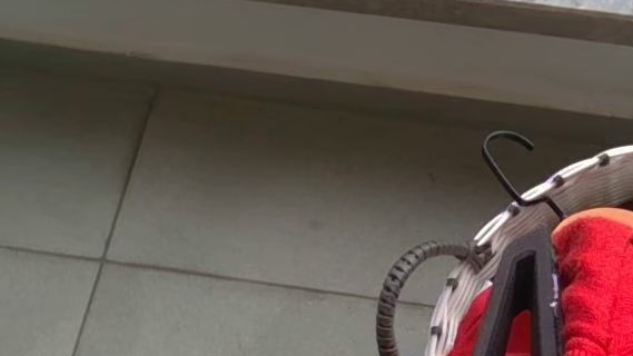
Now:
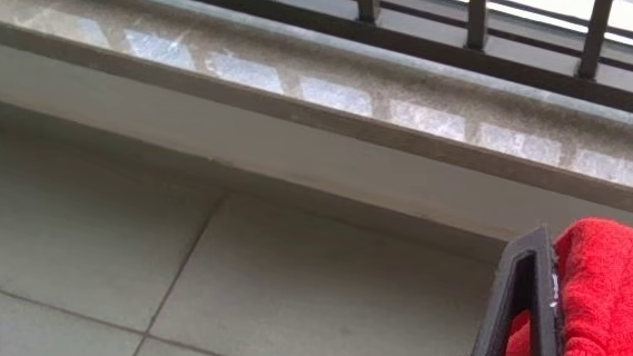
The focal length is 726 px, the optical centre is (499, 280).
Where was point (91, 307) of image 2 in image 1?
[39, 240]
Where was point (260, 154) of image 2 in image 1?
[179, 38]
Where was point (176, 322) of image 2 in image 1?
[132, 242]
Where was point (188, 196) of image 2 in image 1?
[117, 100]
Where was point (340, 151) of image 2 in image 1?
[265, 21]
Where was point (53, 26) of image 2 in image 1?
out of view
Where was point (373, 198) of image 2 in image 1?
[317, 71]
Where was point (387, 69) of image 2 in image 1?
out of view
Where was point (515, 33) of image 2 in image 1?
out of view
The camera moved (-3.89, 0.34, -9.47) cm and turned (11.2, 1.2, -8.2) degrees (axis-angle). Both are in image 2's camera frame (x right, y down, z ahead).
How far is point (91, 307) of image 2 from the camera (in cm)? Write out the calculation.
Match in image 1: (39, 240)
Lens distortion: small
Without the rotation = (39, 240) rotated by (-11.2, -1.2, 8.2) degrees = (18, 315)
Disparity in x = 18 - 91 = -73 px
Pixels from centre = 18 - 499 = -481 px
Depth = (focal length * move right - pixels from centre * move ahead) / disparity = (726 * (-3.89) - (-481) * (-9.47)) / (-73) = (-2824.14 - 4555.07) / (-73) = -7379.21 / (-73) = 101.1 cm
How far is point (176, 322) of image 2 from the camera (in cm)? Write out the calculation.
Match in image 1: (132, 242)
Lens distortion: small
Without the rotation = (132, 242) rotated by (-11.2, -1.2, 8.2) degrees = (111, 330)
Disparity in x = 111 - 176 = -65 px
Pixels from centre = 111 - 499 = -388 px
Depth = (focal length * move right - pixels from centre * move ahead) / disparity = (726 * (-3.89) - (-388) * (-9.47)) / (-65) = (-2824.14 - 3674.36) / (-65) = -6498.5 / (-65) = 100.0 cm
